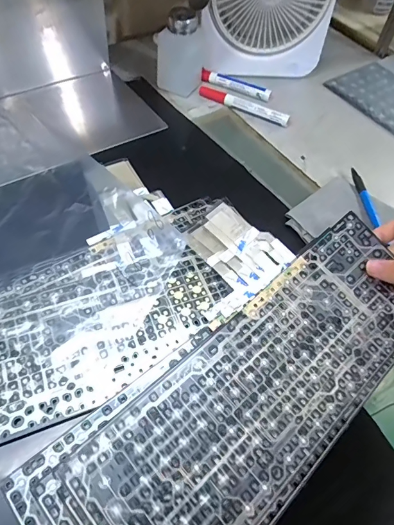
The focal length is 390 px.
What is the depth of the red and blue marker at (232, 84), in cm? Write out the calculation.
Opposite edges: (201, 73), (270, 96)
Physical span parallel to the image plane ≈ 11.0 cm
Span in the image = √((270 − 201)² + (96 − 73)²) = 73 px
Depth = focal length × physical span ÷ span in the image = 390 × 11.0 ÷ 73 = 58.8 cm
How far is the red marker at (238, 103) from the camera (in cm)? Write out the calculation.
Opposite edges: (198, 89), (288, 122)
Physical span parallel to the image plane ≈ 13.8 cm
Span in the image = √((288 − 198)² + (122 − 89)²) = 96 px
Depth = focal length × physical span ÷ span in the image = 390 × 13.8 ÷ 96 = 56.1 cm
